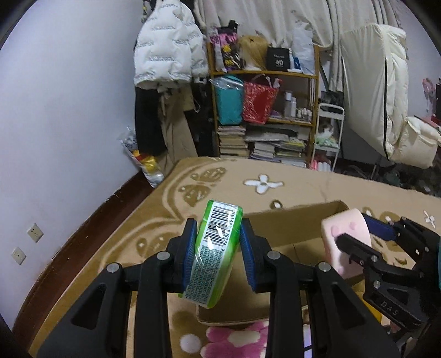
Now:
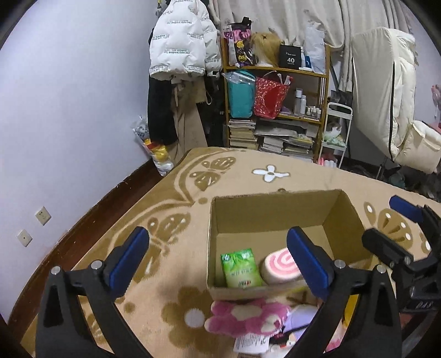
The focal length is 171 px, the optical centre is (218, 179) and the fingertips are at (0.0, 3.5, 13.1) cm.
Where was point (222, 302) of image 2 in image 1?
[218, 328]
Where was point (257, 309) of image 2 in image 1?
[255, 335]
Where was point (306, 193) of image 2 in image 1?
[303, 208]
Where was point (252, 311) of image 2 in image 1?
[250, 337]
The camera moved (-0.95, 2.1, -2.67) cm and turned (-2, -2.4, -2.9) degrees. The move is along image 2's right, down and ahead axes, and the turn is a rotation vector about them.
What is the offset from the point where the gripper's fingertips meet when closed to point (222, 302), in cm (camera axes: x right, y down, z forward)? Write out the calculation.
In image 1: (218, 328)
Lens distortion: too large to triangulate
Estimated depth ≈ 20.6 cm
Right of the camera ≈ 0.7 cm
Down from the camera ≈ 18.4 cm
From the fingertips = (right, down, depth) - fingertips = (0.7, 18.4, 20.6) - (0.0, 3.5, 13.1) = (0.7, 14.9, 7.5) cm
Would the fingertips close on that exact spot? no
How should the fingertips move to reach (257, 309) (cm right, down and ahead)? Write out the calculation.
In image 1: (255, 335)
Lens distortion: too large to triangulate
Estimated depth ≈ 18.4 cm
Right of the camera ≈ 5.5 cm
Down from the camera ≈ 18.4 cm
From the fingertips = (right, down, depth) - fingertips = (5.5, 18.4, 18.4) - (0.0, 3.5, 13.1) = (5.5, 14.9, 5.3) cm
Would the fingertips close on that exact spot? no
